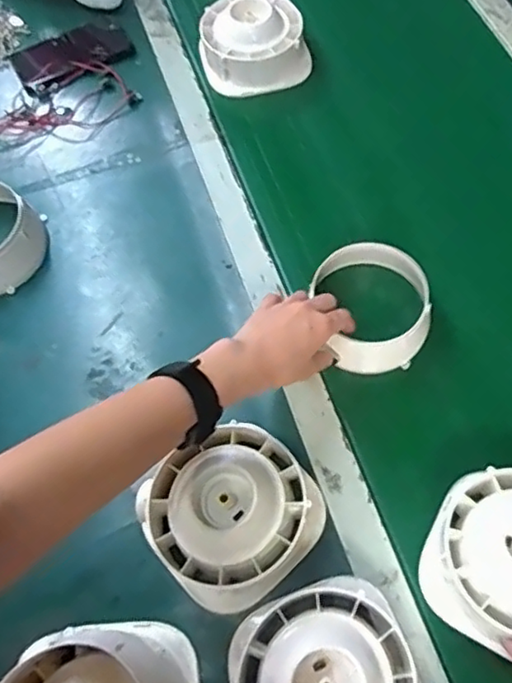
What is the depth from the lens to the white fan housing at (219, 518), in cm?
51.7
